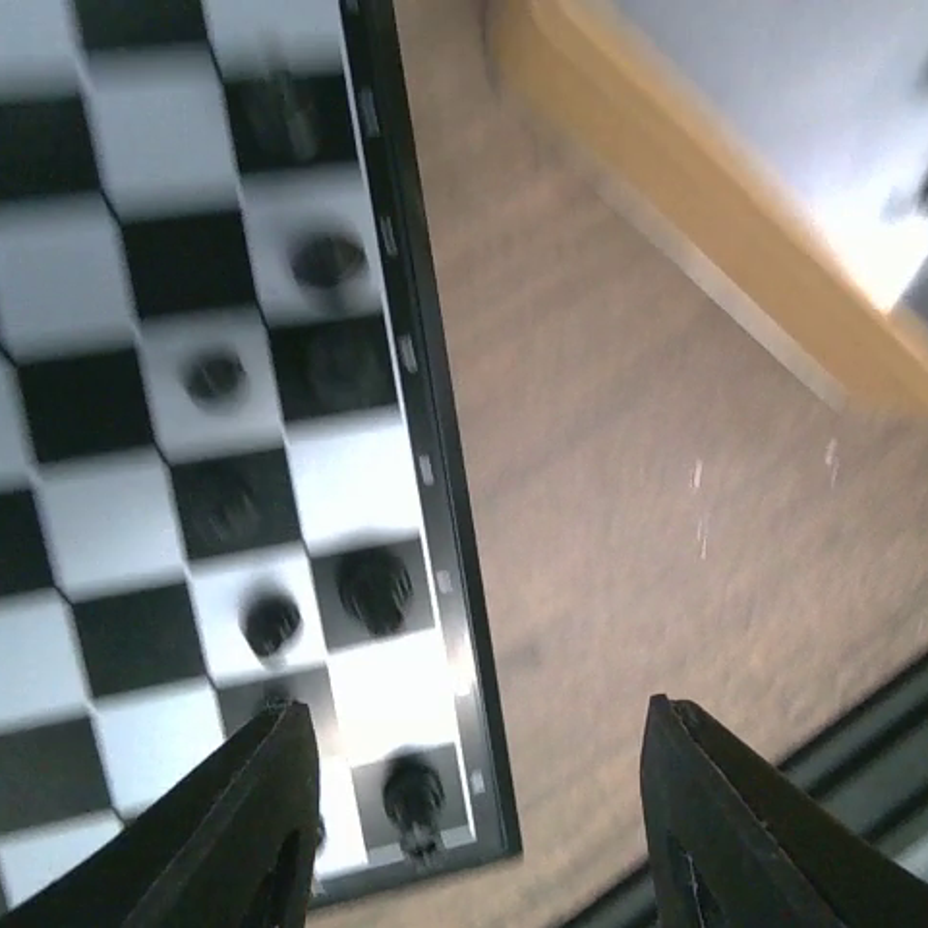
In this wrist-cam shot, is the board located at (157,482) on the left or the right side of the fingers? Tell me briefly. -> Left, no doubt.
From the fingertips, how far forward (along the gripper axis) is the board? Tell me briefly. -> 10.6 cm.
Compared with the jaws, is the black pawn located at (374,579) on the left or the right? Tell me briefly. -> I'd say left.
